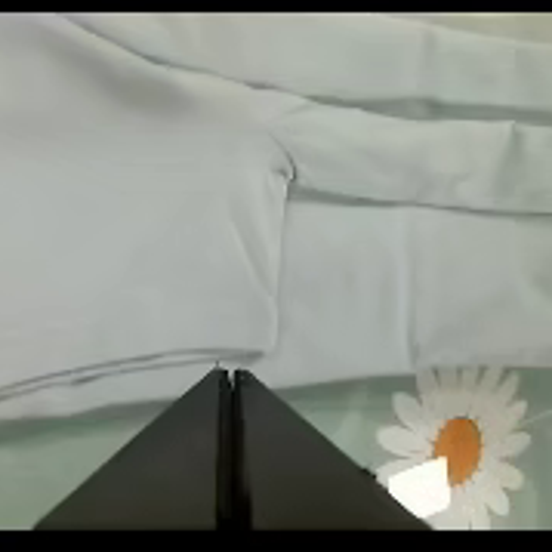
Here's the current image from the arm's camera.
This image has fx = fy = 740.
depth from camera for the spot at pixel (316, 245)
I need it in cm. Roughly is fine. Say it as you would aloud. thirty-five centimetres
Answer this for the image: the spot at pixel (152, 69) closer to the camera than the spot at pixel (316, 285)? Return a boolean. true
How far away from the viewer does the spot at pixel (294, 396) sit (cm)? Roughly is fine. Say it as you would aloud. thirty-five centimetres
